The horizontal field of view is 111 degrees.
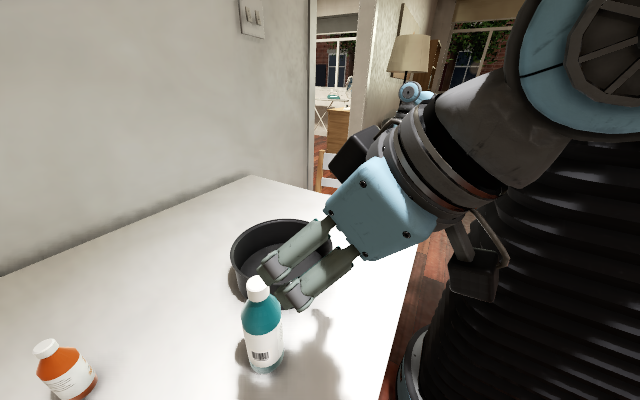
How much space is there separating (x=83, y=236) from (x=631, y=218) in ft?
3.617

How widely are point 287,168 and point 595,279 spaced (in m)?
1.195

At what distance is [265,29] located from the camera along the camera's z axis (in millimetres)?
937

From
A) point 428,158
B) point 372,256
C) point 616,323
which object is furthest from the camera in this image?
point 616,323

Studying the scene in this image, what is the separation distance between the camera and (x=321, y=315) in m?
0.413

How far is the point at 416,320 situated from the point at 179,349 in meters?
1.243

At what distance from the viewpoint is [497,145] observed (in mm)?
83

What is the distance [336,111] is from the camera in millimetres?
2880

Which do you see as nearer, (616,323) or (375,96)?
(616,323)

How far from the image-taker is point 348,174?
0.156 meters

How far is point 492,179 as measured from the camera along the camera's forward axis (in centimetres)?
9.7

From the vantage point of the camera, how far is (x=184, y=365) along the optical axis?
0.334m

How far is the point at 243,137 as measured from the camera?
3.204 ft

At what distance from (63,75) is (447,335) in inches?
43.79

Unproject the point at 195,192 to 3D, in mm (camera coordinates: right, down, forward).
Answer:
(-467, -28, 841)

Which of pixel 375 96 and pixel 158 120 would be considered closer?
pixel 158 120

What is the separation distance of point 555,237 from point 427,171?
17.45 inches

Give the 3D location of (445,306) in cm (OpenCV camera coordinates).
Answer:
(38.0, 32.2, 67.8)

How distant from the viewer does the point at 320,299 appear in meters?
0.444

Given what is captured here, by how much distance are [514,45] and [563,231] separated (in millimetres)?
456

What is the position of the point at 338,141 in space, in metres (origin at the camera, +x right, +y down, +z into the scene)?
(0.251, -0.793, 3.038)

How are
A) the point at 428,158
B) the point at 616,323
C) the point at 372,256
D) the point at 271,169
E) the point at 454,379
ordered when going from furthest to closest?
1. the point at 271,169
2. the point at 454,379
3. the point at 616,323
4. the point at 372,256
5. the point at 428,158

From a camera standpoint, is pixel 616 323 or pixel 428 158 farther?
pixel 616 323
